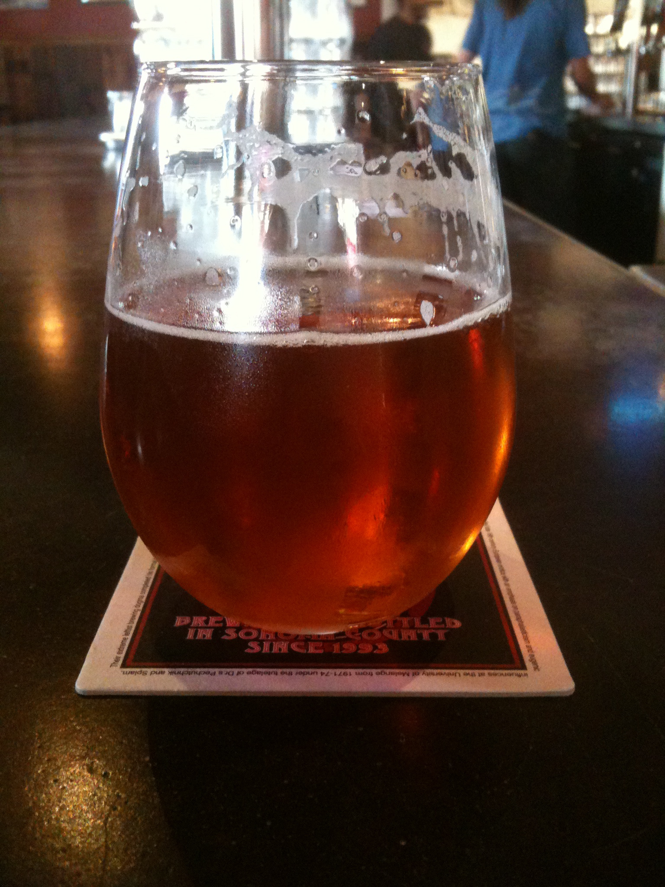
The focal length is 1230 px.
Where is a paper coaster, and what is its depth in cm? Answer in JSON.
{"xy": [360, 661], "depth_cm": 26.2}
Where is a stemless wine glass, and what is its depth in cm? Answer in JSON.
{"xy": [309, 333], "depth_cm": 23.3}
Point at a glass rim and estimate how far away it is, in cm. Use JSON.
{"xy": [308, 70], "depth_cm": 22.4}
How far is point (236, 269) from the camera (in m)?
0.251
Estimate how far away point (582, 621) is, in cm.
27.8
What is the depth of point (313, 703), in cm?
25.1
